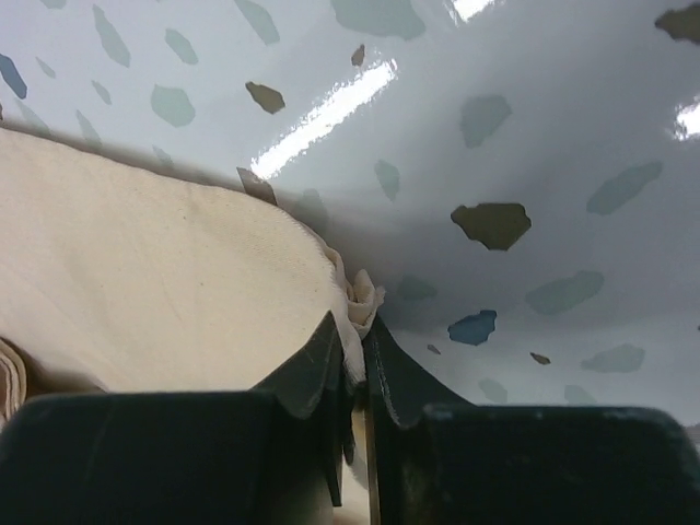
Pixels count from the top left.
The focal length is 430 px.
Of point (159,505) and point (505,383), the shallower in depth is point (159,505).
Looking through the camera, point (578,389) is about 134 millimeters away.
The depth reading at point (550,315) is 123 millimeters.
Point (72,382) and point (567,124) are 382 millimeters apart.
